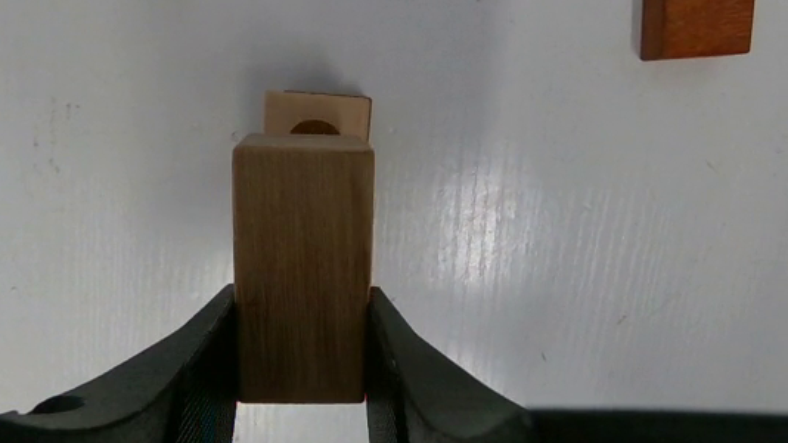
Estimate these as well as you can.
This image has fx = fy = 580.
The distance from the fingertips to the tan block at (303, 257) is 2.8 centimetres.
